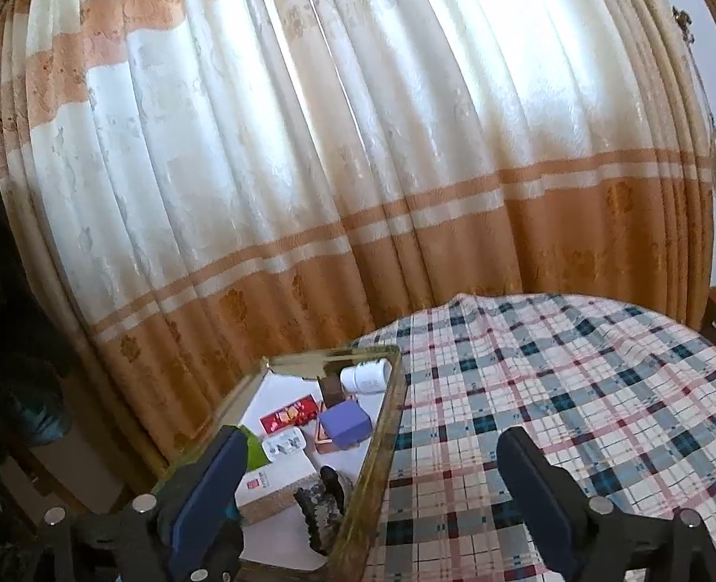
1. I'd like the distance from the camera to pixel 181,396.
Options: 939mm | 436mm
939mm
2. Of pixel 140,311 and pixel 548,485, which one is farther from the camera?
Options: pixel 548,485 | pixel 140,311
pixel 140,311
3. What's the z-distance of pixel 514,158 from the camera?
Options: 1206mm | 614mm
614mm
4. Estimate the real-world distance between pixel 88,309 and pixel 111,241.
Options: 144mm | 226mm
226mm
5. Need to know the nearer one: pixel 88,309 or pixel 533,230.
Options: pixel 533,230 | pixel 88,309
pixel 533,230
